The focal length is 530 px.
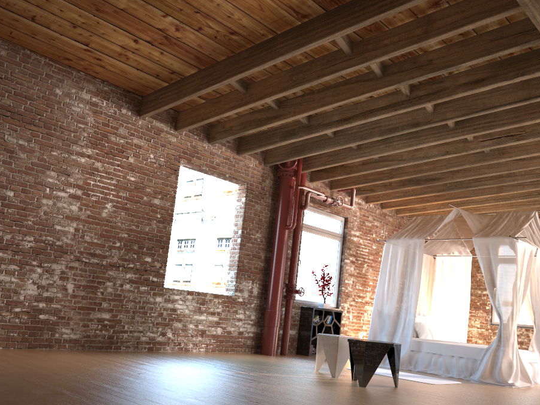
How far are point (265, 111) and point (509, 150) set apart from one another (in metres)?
3.65

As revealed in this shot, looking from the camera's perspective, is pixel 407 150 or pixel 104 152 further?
pixel 407 150

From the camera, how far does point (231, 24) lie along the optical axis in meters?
5.49

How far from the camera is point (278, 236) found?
28.5 ft

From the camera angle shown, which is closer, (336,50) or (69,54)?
(336,50)

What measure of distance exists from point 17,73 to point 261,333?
16.6ft

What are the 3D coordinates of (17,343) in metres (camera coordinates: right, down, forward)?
(-2.83, 1.59, 5.99)

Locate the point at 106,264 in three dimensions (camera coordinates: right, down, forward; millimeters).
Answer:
(-2072, 791, 6812)

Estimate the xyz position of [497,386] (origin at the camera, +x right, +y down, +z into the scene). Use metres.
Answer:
(3.08, 2.48, 6.81)

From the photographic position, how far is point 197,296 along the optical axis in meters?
7.76

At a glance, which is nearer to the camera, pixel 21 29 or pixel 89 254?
pixel 21 29

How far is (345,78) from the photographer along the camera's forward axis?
251 inches

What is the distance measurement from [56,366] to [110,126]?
326cm

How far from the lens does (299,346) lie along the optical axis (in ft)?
29.9

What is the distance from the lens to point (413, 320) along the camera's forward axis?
8.16m

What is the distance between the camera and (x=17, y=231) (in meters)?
6.11

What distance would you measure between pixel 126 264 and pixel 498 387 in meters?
5.18

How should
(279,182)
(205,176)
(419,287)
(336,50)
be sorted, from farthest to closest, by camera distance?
(205,176)
(279,182)
(419,287)
(336,50)

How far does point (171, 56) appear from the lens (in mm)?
6237

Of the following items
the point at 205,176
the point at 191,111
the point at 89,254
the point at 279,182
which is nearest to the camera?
the point at 89,254

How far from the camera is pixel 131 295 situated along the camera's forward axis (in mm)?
7019

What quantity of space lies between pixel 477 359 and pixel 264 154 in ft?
15.3

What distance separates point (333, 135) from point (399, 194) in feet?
10.0
